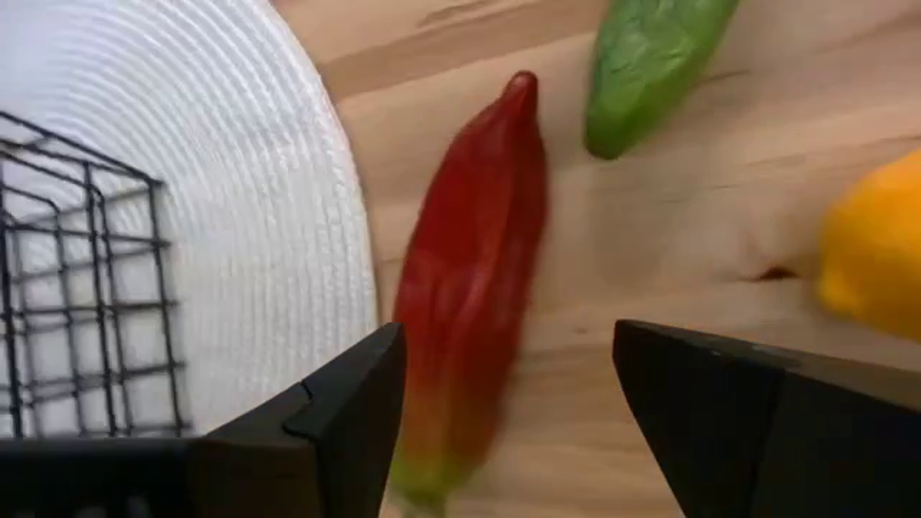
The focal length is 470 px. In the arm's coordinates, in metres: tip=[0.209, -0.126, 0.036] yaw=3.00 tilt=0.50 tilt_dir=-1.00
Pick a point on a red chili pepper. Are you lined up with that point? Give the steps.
Red chili pepper: pixel (468, 288)
Where the gripper would land: (553, 314)
Offset right in the picture ≈ -0.021 m
Offset up in the picture ≈ 0.009 m
Picture right, in the arm's axes = (cos(yaw), sin(yaw)) = (cos(3.00), sin(3.00)) = (-0.990, 0.141)
Picture up, in the arm's axes = (-sin(yaw), cos(yaw)) = (-0.141, -0.990)
Move = offset right · picture right + offset up · picture up = -0.021 · (-0.990, 0.141) + 0.009 · (-0.141, -0.990) = (0.020, -0.012) m
Target = tip + move = (0.209, -0.126) + (0.020, -0.012) = (0.229, -0.138) m
Length of the move = √(0.020² + (-0.012)²) = 0.023 m
Lined up (within 0.02 m)? 0.023 ≥ 0.02, so no
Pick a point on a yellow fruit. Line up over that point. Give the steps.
Yellow fruit: pixel (878, 246)
Where the gripper would land: (553, 314)
Offset right in the picture ≈ 0.080 m
Offset up in the picture ≈ 0.021 m
Picture right, in the arm's axes = (cos(yaw), sin(yaw)) = (cos(3.00), sin(3.00)) = (-0.990, 0.141)
Picture up, in the arm's axes = (-sin(yaw), cos(yaw)) = (-0.141, -0.990)
Move = offset right · picture right + offset up · picture up = 0.080 · (-0.990, 0.141) + 0.021 · (-0.141, -0.990) = (-0.082, -0.010) m
Target = tip + move = (0.209, -0.126) + (-0.082, -0.010) = (0.127, -0.136) m
Length of the move = √((-0.082)² + (-0.010)²) = 0.083 m
Lined up to begin with (within 0.02 m)? 0.083 ≥ 0.02, so no
